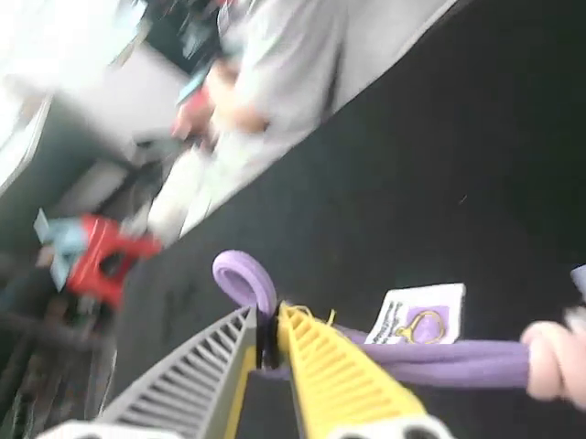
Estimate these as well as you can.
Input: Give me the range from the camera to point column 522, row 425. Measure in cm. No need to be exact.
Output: 28 cm or so.
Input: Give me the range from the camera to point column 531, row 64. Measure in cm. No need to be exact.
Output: 39 cm or so.
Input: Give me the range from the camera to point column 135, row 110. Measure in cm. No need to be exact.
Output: 249 cm or so.
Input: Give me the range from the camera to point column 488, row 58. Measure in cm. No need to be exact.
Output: 43 cm or so.
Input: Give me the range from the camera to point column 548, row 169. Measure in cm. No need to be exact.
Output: 34 cm or so.
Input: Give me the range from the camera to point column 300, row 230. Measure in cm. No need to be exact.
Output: 50 cm or so.
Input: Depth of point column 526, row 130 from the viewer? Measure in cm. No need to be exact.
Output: 37 cm from the camera.
